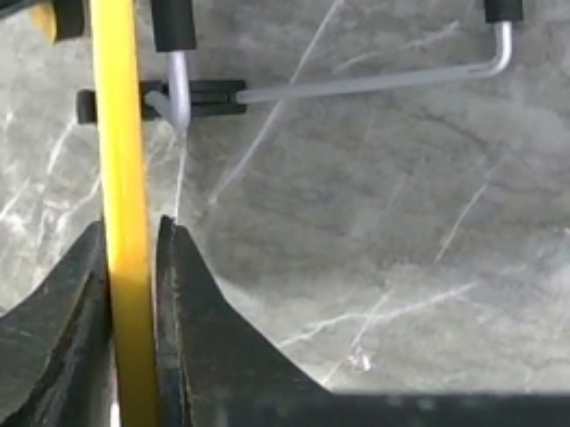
Query: I'd like to know the distance between the point at 423,72 and the point at 40,230. Answer in cm. Leave out the unit.
Result: 21.0
Query: Depth to the point at 410,254, please. Answer in cm. Leave out the unit.
Result: 28.9
Query: Which has more distance from the camera: the point at 423,72 or the point at 29,306?
Result: point at 423,72
Query: How much distance separates the camera from the point at 454,152 in cm? Leave out the unit.
Result: 27.4
Query: Need depth of the point at 254,350 from the camera. Answer in cm. Leave out the unit.
Result: 9.1
Query: What distance separates the point at 40,230 from the camera in cm? Leave out the unit.
Result: 39.8
Query: Where along the depth axis is the point at 319,282, counting from the camera in cm? Leave out the unit.
Result: 31.2
Query: Tell me how far it is between the point at 410,254 and the point at 254,350. Answer in cm. Leave out the unit.
Result: 20.3
